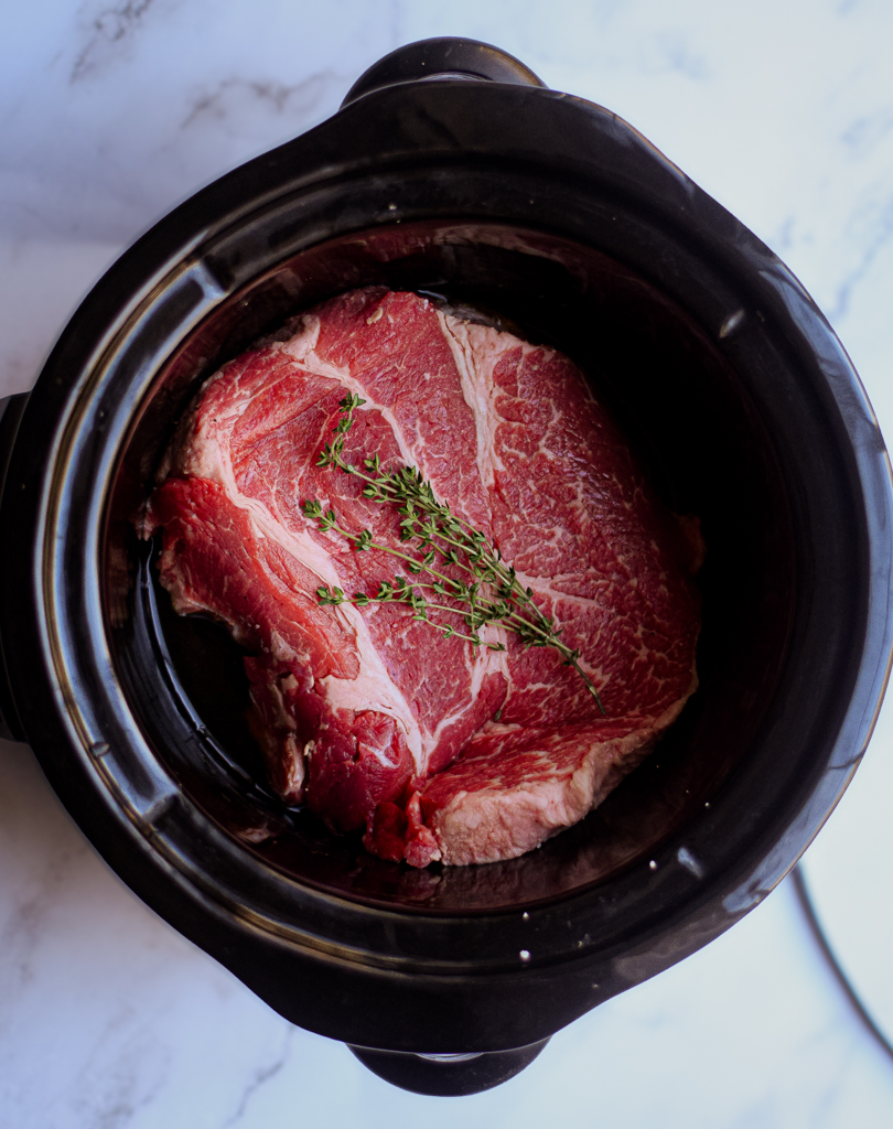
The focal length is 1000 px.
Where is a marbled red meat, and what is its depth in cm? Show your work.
Position in the image: (393, 667)
Opposite edges: (276, 342), (582, 812)
Apparent size = √((582 - 276)² + (812 - 342)²) = 561 px
Real size ≈ 21.1 cm
Depth = focal length × real size / apparent size = 1000 × 21.1 / 561 = 37.6 cm
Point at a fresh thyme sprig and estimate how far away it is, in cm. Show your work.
Position in the image: (437, 556)
Opposite edges: (320, 457), (604, 711)
Apparent size = √((604 - 320)² + (711 - 457)²) = 381 px
Real size ≈ 14.2 cm
Depth = focal length × real size / apparent size = 1000 × 14.2 / 381 = 37.3 cm
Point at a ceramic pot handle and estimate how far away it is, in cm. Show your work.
Position in the image: (442, 65)
Opposite edges: (357, 79), (528, 67)
Apparent size = √((528 - 357)² + (79 - 67)²) = 171 px
Real size ≈ 6.0 cm
Depth = focal length × real size / apparent size = 1000 × 6.0 / 171 = 35.1 cm
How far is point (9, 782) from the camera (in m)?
0.402
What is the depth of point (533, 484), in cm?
38.5
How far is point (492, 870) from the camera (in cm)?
36.2
